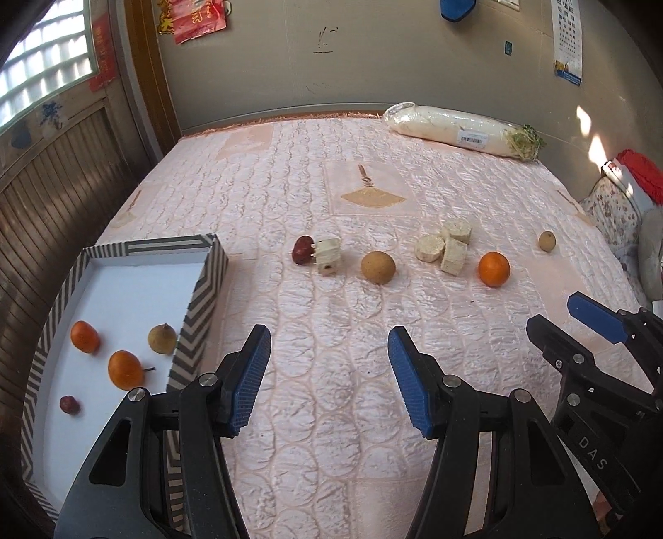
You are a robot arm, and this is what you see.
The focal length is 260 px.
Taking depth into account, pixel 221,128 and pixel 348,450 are 0.648 m apart.
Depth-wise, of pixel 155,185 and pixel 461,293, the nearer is pixel 461,293.
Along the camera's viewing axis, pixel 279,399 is 0.154 m out.
